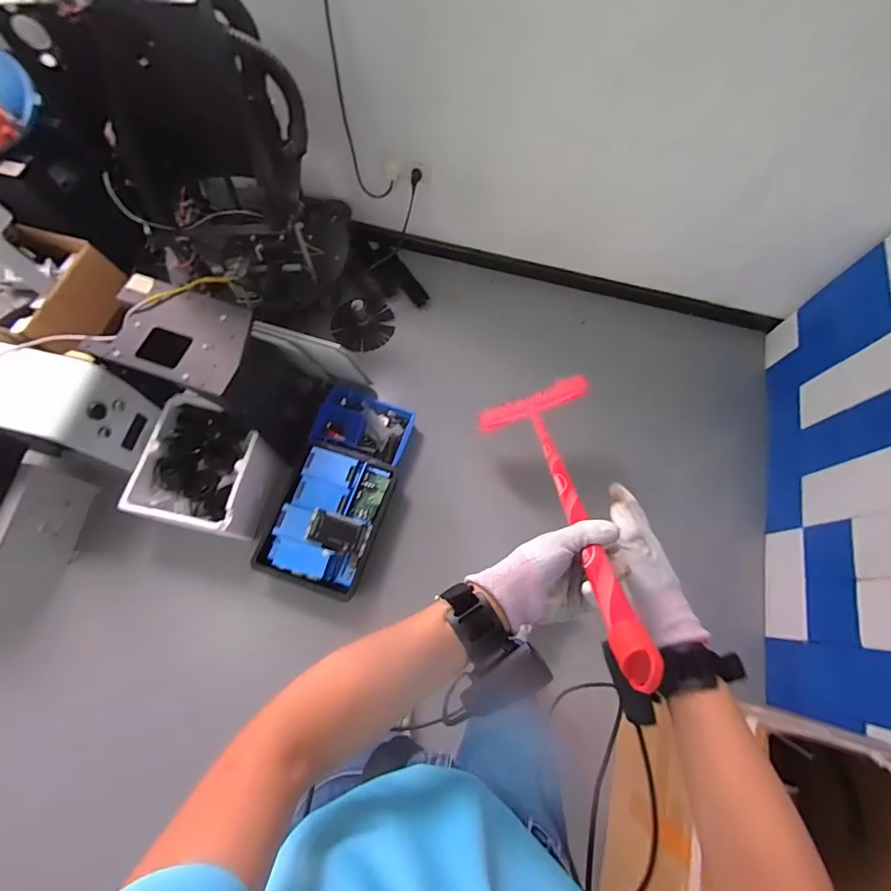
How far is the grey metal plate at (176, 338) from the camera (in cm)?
100.1
